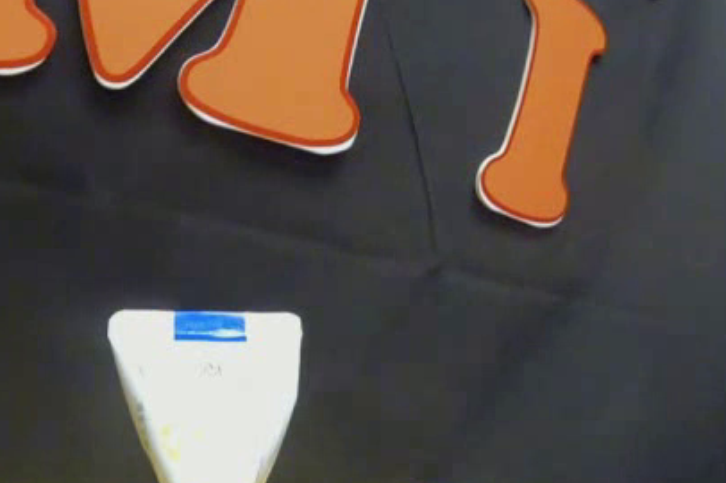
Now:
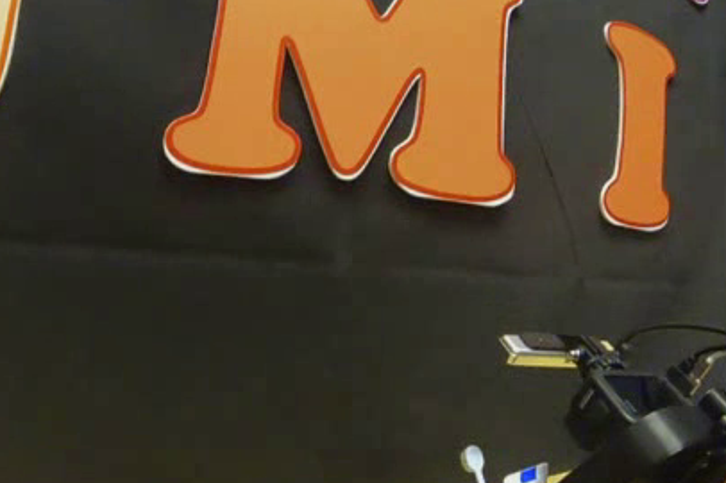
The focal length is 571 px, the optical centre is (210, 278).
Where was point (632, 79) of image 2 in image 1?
[547, 44]
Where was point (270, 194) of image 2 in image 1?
[16, 99]
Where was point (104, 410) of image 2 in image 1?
out of view
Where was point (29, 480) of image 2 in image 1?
out of view
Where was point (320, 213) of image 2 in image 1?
[82, 131]
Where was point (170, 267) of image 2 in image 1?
out of view
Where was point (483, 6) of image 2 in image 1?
out of view
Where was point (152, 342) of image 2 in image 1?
out of view
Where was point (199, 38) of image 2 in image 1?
out of view
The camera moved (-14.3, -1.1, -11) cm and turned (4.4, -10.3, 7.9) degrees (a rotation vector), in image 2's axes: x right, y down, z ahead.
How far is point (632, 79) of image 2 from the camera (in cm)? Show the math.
Match in image 1: (547, 44)
Lens distortion: too large to triangulate
Estimated depth ≈ 57.2 cm
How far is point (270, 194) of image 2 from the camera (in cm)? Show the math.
Match in image 1: (16, 99)
Lens distortion: too large to triangulate
Estimated depth ≈ 49.7 cm
